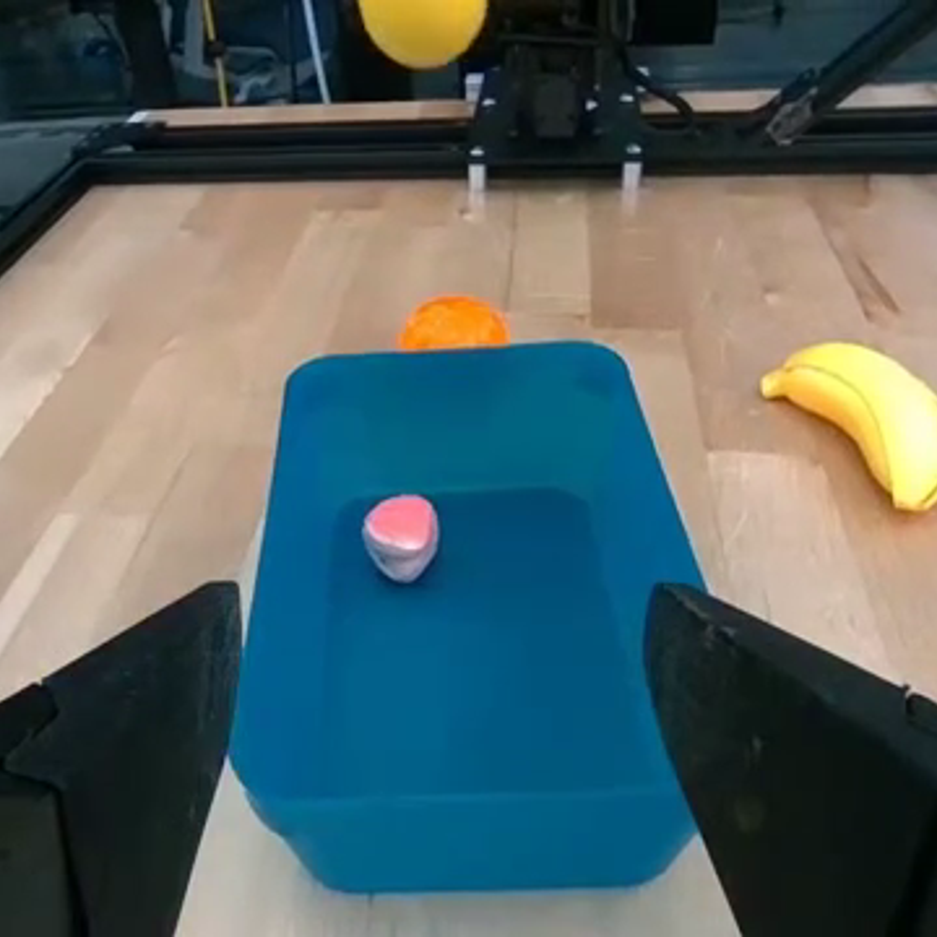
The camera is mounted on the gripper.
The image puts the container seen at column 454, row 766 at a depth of 0.26 meters.
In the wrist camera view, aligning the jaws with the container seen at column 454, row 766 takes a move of 0.02 meters right and 0.12 meters down.
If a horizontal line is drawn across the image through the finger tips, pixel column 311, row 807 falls below it.
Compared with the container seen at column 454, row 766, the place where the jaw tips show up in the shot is higher.
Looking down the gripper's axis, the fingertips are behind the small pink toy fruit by 0.19 meters.
